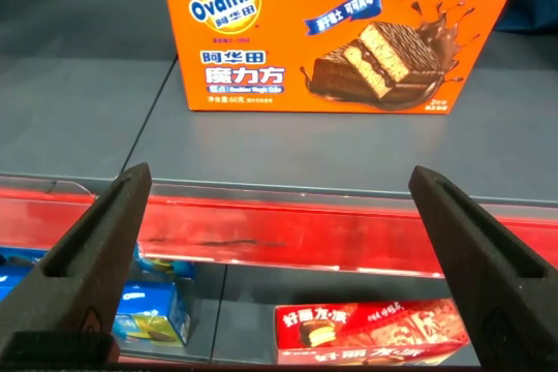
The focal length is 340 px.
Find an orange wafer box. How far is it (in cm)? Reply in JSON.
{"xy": [323, 56], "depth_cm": 21.6}
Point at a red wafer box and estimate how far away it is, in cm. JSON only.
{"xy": [397, 332], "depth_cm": 44.9}
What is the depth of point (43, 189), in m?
0.202
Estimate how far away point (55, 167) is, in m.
0.216
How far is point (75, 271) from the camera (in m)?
0.076
